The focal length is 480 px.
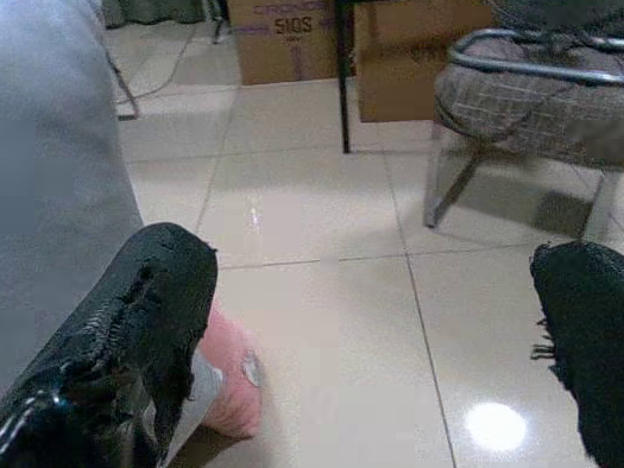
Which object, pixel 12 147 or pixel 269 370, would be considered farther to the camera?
pixel 269 370

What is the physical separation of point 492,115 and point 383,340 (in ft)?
1.617

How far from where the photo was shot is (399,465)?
31.50 inches

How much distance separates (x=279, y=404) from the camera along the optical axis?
90.2cm

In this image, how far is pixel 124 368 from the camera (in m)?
0.066

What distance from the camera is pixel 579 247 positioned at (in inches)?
3.46

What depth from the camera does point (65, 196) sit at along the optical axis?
0.331 metres

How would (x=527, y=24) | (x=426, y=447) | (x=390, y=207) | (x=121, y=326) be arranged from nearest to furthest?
(x=121, y=326), (x=426, y=447), (x=527, y=24), (x=390, y=207)

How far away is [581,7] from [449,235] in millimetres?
562

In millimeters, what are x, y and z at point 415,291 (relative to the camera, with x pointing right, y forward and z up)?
(228, 1062, -127)

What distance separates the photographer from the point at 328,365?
95.0 centimetres

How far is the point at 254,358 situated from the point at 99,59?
70.7cm

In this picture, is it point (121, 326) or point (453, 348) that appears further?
point (453, 348)

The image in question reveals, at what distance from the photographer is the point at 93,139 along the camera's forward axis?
1.155 feet

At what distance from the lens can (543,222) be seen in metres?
1.179

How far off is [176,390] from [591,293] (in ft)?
0.224

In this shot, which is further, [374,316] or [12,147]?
[374,316]

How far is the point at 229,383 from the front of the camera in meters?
0.806

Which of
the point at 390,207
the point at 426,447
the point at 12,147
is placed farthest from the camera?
the point at 390,207

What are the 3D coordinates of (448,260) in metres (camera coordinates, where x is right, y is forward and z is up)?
(0.320, 1.122, -0.063)

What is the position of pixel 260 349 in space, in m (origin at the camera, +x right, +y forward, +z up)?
(-0.102, 0.996, -0.233)

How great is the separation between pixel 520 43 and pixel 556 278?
1141 mm

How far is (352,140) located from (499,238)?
24.36 inches
